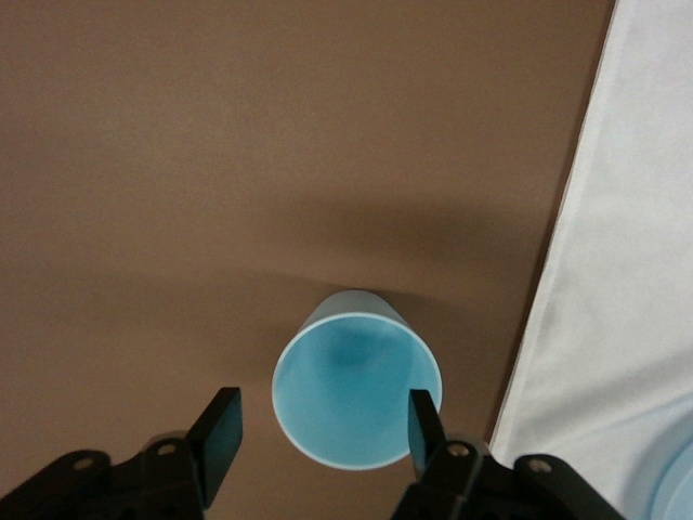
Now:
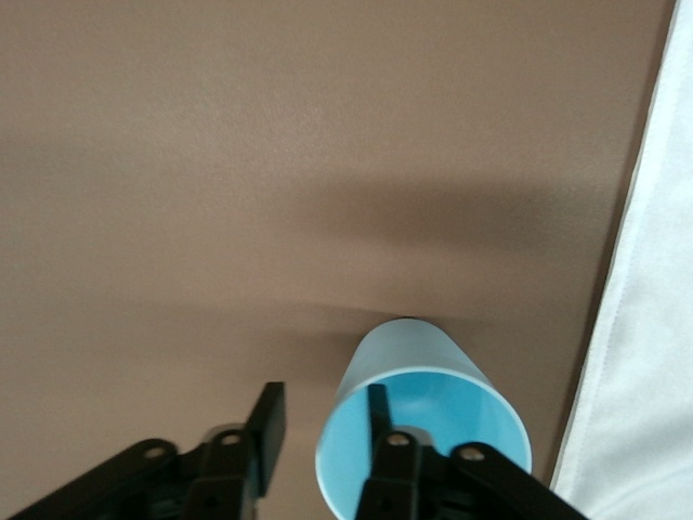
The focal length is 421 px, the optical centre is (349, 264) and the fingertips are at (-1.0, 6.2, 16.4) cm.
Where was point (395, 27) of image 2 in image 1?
[382, 52]
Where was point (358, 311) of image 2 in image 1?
[315, 283]
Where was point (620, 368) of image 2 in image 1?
[550, 345]
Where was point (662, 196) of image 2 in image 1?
[586, 206]
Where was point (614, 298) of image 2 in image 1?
[547, 287]
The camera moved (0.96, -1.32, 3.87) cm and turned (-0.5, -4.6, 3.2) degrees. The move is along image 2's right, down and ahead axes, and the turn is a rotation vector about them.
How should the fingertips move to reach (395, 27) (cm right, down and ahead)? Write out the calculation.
Match in image 1: (382, 52)
Lens distortion: small
Without the rotation = (382, 52) rotated by (0.5, 4.6, -3.2) degrees = (404, 43)
Parallax in y = 43 - 27 = 16 px
Pixels from centre = 43 - 264 = -221 px
Depth = (focal length * move down - pixels from centre * move ahead) / parallax = (421 * (-1.32) - (-221) * 3.87) / 16 = (-555.72 - (-855.27)) / 16 = 299.55 / 16 = 18.7 cm
Right of the camera = (x - centre x) * depth / focal length = (395 - 349) * 18.7 / 421 = 2.0 cm
Down from the camera = (y - centre y) * depth / focal length = (27 - 264) * 18.7 / 421 = -10.5 cm
Offset = (right, down, depth) - fingertips = (2.0, -10.5, 18.7) - (-1.0, 6.2, 16.4) = (3.0, -16.7, 2.3) cm
Between the fingers? no
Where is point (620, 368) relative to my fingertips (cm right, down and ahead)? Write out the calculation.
Match in image 1: (550, 345)
Lens distortion: small
Without the rotation = (550, 345) rotated by (0.5, 4.6, -3.2) degrees = (597, 332)
Parallax in y = 332 - 368 = -36 px
Pixels from centre = 332 - 264 = 68 px
Depth = (focal length * move down - pixels from centre * move ahead) / parallax = (421 * (-1.32) - 68 * 3.87) / (-36) = (-555.72 - 263.16) / (-36) = -818.88 / (-36) = 22.7 cm
Right of the camera ≈ 14.8 cm
Down from the camera ≈ 5.7 cm
Offset = (right, down, depth) - fingertips = (14.8, 5.7, 22.7) - (-1.0, 6.2, 16.4) = (15.8, -0.5, 6.3) cm
Between the fingers? no
